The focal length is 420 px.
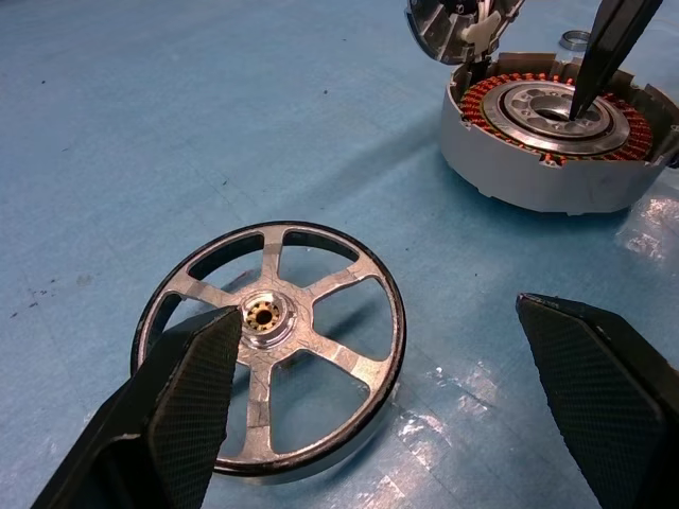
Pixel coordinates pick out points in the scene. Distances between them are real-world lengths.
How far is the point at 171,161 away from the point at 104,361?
4.23 inches

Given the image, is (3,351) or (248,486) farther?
(3,351)

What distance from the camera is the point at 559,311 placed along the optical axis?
0.283 ft

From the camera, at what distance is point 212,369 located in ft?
0.28

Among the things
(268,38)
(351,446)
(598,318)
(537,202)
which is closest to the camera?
(598,318)

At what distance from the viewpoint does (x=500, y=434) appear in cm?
13.1

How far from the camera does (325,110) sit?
0.776 ft

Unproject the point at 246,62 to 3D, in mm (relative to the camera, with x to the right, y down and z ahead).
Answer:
(-62, -129, 276)

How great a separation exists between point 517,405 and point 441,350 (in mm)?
30

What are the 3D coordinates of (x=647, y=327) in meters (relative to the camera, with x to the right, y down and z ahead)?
(0.111, 0.026, 0.149)

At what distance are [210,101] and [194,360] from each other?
0.21 metres

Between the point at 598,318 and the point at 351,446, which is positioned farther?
the point at 351,446

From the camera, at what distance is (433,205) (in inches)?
7.40

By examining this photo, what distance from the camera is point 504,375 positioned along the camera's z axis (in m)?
0.14

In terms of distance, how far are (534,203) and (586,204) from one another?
0.02 metres

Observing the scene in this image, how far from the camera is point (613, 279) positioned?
0.16 metres

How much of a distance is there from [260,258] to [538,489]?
12.7 cm

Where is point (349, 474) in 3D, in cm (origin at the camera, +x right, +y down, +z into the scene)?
(0.3, 6.7, 12.7)

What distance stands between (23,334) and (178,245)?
67 millimetres

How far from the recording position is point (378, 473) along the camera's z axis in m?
0.13

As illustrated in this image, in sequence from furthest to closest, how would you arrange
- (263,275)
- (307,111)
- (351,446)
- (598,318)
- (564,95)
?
(307,111), (564,95), (263,275), (351,446), (598,318)

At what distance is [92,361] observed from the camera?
153mm
